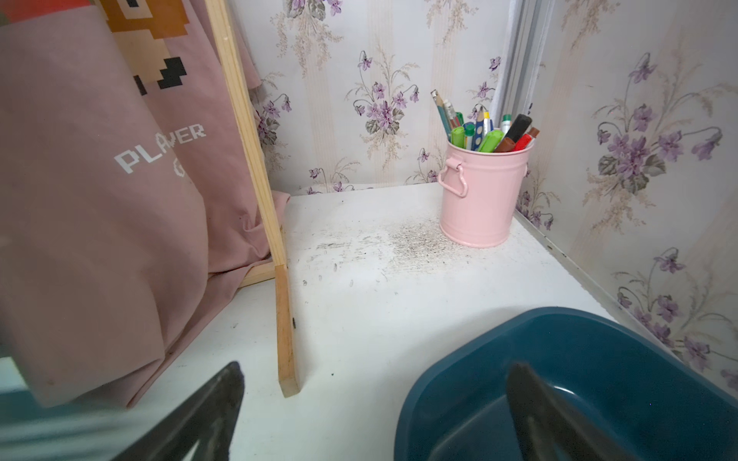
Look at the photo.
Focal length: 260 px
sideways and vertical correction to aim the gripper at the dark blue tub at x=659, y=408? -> Move 16.5 cm to the right and 6.5 cm down.
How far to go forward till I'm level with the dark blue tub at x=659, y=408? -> 2.9 cm more.
